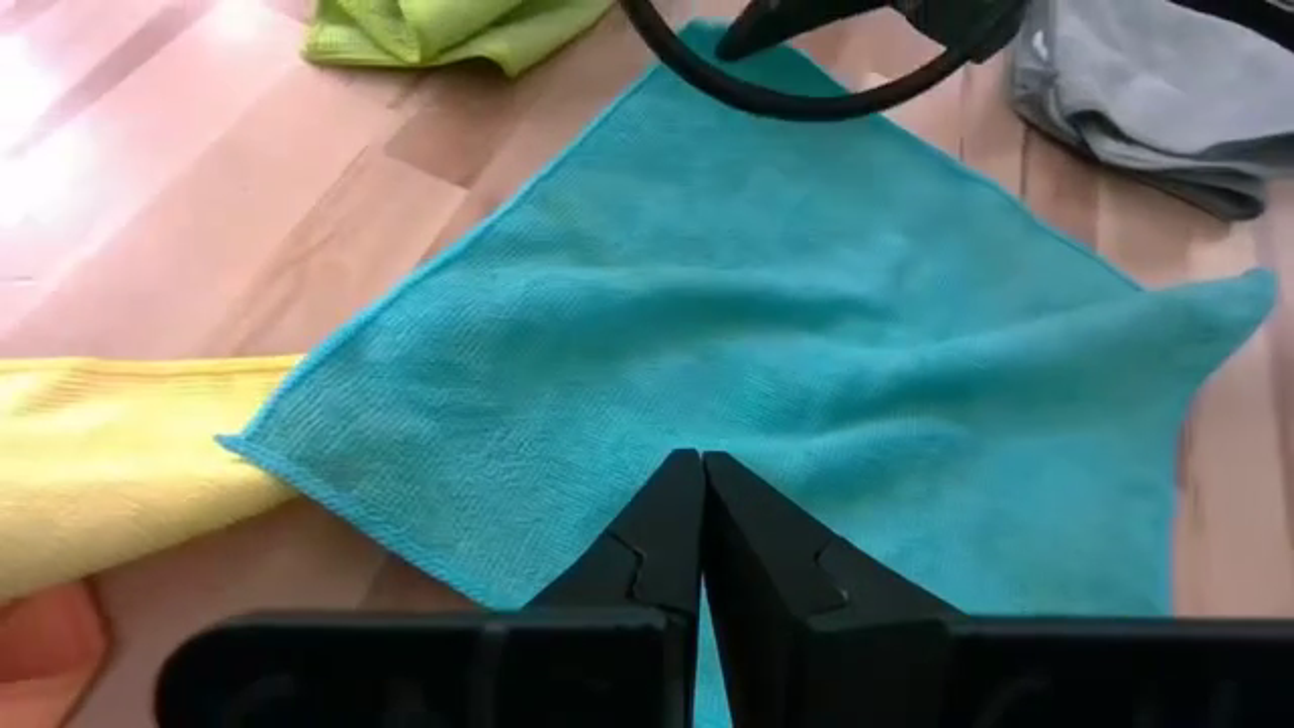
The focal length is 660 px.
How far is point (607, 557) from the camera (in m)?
0.069
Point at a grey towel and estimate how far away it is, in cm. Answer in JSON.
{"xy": [1153, 83], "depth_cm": 36.3}
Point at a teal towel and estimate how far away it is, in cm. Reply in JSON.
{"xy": [757, 290], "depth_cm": 26.0}
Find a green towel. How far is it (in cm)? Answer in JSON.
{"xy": [401, 33], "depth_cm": 26.6}
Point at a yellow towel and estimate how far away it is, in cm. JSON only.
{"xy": [124, 484], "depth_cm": 17.0}
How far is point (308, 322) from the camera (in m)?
0.221
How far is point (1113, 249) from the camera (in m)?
0.316
